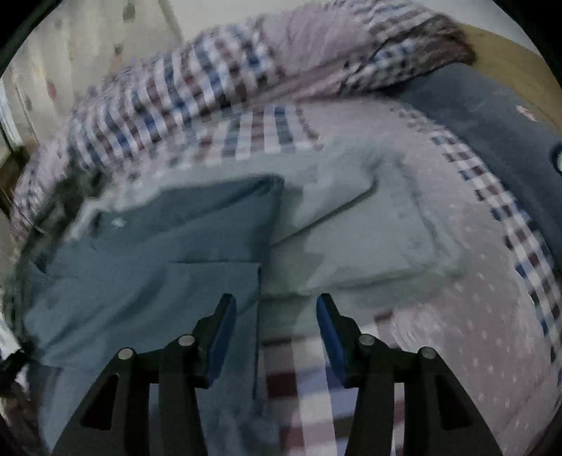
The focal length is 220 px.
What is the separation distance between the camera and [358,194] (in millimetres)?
212

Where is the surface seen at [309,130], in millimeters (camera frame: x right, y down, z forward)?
(58, -201, 346)

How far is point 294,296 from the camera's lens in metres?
0.174

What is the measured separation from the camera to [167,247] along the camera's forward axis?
0.180 metres

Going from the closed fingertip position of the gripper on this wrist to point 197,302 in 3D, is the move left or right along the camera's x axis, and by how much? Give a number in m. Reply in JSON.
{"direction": "left", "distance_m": 0.062}

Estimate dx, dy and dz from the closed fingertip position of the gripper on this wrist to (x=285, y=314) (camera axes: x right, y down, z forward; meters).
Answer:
(0.005, 0.022, 0.037)

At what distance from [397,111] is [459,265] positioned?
1.381 feet

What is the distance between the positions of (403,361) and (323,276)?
0.366ft

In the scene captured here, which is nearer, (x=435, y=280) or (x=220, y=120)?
(x=435, y=280)

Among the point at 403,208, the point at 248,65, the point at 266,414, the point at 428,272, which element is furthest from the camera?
the point at 248,65

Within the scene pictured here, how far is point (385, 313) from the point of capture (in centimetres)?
15.6

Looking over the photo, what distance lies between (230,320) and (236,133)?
37.6 centimetres

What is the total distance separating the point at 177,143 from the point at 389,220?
1.371ft

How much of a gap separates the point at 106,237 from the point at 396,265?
1.148 feet

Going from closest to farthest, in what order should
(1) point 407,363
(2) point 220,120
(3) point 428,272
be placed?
(1) point 407,363 < (3) point 428,272 < (2) point 220,120

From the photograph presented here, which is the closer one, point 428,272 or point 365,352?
point 365,352

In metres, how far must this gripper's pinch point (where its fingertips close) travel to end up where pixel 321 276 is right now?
0.058

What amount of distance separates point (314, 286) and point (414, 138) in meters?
0.350

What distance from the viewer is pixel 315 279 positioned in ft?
0.572

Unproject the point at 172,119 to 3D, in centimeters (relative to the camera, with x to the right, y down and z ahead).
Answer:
(-24.9, -29.0, 40.5)

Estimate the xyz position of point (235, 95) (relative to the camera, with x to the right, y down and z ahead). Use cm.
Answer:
(-9.1, -31.9, 38.2)

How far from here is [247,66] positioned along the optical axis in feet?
1.116

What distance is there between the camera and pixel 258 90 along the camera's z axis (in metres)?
0.386

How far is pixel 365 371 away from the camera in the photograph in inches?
2.40

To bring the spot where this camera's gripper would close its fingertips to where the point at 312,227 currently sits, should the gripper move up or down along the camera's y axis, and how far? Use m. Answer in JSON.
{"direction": "up", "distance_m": 0.051}

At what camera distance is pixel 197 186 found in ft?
0.775
